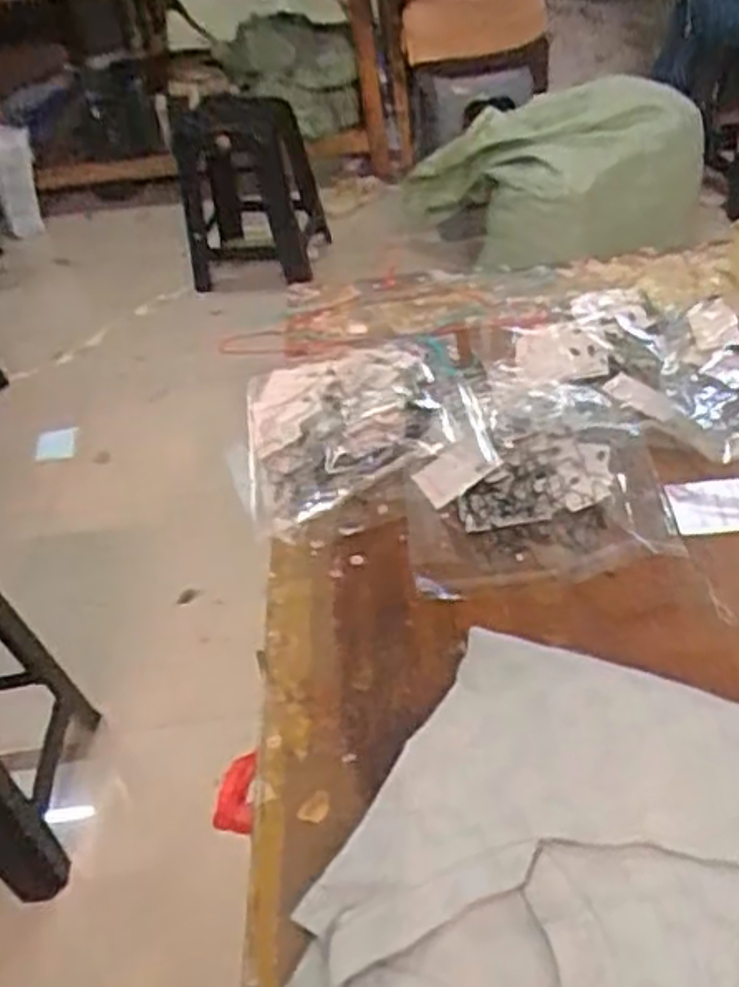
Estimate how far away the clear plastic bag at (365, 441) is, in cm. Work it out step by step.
Edges: (246, 504), (480, 400)
Actual size ≈ 26.4 cm
Apparent size = sqrt((480 - 246)^2 + (504 - 400)^2) = 256 px
Focal length ≈ 960 px
Distance from the camera = focal length * actual size / apparent size = 960 * 26.4 / 256 = 99.0 cm
